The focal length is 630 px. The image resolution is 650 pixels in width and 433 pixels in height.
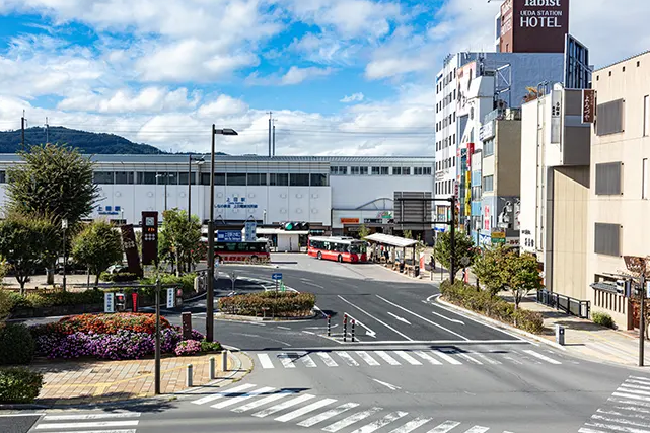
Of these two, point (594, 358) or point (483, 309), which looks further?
point (483, 309)

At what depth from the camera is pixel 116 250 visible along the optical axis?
151ft

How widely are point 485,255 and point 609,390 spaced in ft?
60.3

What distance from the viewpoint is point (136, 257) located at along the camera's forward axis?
55.9 meters

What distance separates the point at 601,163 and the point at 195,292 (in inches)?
1167

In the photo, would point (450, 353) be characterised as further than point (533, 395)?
Yes

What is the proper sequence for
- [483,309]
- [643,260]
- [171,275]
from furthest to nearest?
[171,275] > [483,309] > [643,260]

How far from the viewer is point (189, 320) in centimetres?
2841

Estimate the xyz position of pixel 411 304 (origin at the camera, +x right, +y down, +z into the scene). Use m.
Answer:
(6.31, 6.47, 46.40)

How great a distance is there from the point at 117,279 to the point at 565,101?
38900 millimetres

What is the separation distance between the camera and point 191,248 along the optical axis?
54.6 meters

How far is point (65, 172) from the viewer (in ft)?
164

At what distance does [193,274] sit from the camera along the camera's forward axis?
5322 centimetres

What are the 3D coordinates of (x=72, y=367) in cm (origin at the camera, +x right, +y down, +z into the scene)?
(-1019, 610, 2523)

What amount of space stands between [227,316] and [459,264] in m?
23.6

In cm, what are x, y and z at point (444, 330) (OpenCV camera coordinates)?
(677, 644, 3591)

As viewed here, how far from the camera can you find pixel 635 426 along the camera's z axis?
60.2 ft

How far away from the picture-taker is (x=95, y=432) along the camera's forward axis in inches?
672

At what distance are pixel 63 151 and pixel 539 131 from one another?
37.9 m

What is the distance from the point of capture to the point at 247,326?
36396 millimetres

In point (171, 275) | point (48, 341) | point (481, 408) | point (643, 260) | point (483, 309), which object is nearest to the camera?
point (481, 408)

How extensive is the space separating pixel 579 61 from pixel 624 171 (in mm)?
24294

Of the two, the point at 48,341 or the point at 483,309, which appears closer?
the point at 48,341
